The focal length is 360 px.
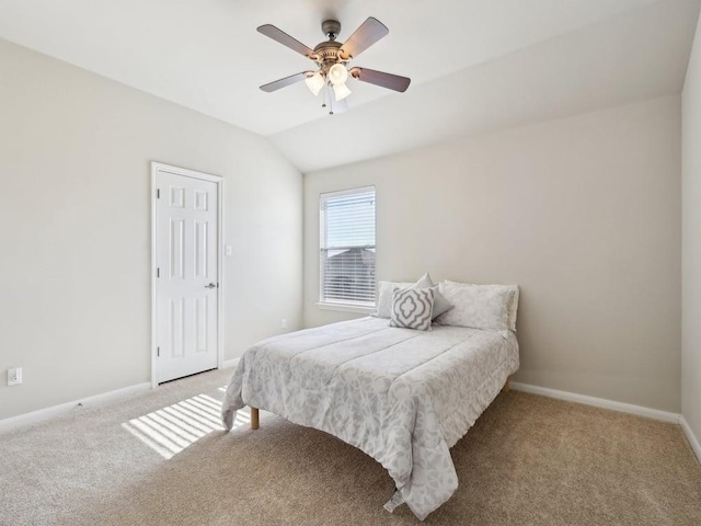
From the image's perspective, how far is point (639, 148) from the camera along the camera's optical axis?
275 centimetres

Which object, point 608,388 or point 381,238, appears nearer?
point 608,388

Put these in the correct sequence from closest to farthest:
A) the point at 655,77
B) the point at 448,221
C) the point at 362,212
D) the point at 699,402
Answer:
the point at 699,402 < the point at 655,77 < the point at 448,221 < the point at 362,212

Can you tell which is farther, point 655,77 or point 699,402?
point 655,77

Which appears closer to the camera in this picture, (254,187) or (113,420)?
(113,420)

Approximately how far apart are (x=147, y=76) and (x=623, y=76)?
12.2 feet

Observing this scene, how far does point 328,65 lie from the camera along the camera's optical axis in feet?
7.43

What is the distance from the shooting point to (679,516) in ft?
5.41

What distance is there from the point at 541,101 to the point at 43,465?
4.28 metres

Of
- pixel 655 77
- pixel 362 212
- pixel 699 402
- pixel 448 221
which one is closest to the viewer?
pixel 699 402

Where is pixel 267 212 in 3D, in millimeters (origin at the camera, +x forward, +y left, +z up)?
(4449, 1031, 635)

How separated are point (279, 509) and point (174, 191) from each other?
9.71ft

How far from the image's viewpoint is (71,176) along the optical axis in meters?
2.83

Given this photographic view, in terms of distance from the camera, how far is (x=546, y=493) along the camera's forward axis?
5.94 feet

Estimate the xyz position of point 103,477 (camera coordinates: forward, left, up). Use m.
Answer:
(1.95, 1.35, -1.17)

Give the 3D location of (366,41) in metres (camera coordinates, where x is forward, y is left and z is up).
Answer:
(2.00, -0.09, 1.24)

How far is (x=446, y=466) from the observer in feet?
5.22

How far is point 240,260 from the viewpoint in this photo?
4.13 m

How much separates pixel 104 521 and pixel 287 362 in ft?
3.58

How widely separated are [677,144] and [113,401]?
4.86 m

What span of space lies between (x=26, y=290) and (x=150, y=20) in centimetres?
209

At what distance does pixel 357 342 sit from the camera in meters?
2.52

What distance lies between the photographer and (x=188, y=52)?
2.64 metres
